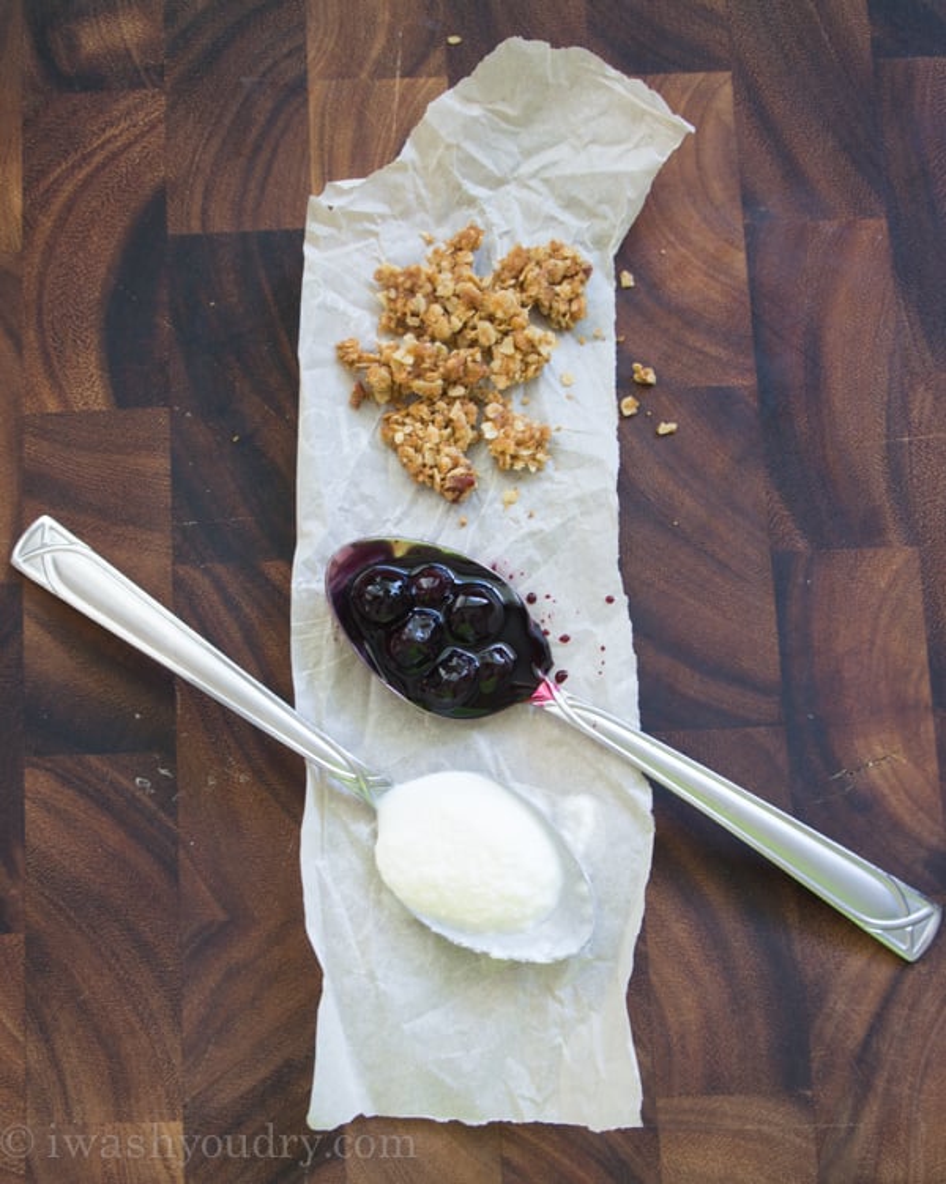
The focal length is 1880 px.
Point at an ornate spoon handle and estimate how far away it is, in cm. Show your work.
Location: (767, 833)
Edges: (543, 688), (931, 937)
Span in pixels = √((931 - 543)² + (937 - 688)²) = 461 px
Physical span ≈ 12.2 cm
Depth = focal length · physical span / span in pixels = 1880 · 12.2 / 461 = 49.8 cm
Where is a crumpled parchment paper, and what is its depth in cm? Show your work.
Location: (544, 543)
Edges: (458, 1118), (505, 46)
Span in pixels = √((505 - 458)² + (1118 - 46)²) = 1073 px
Physical span ≈ 28.9 cm
Depth = focal length · physical span / span in pixels = 1880 · 28.9 / 1073 = 50.6 cm
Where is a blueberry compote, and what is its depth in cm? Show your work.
Location: (437, 626)
Edges: (333, 560), (536, 688)
Span in pixels = √((536 - 333)² + (688 - 560)²) = 240 px
Physical span ≈ 6.3 cm
Depth = focal length · physical span / span in pixels = 1880 · 6.3 / 240 = 49.4 cm
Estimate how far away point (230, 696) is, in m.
0.49
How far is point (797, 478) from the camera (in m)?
0.51
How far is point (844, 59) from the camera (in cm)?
52.3
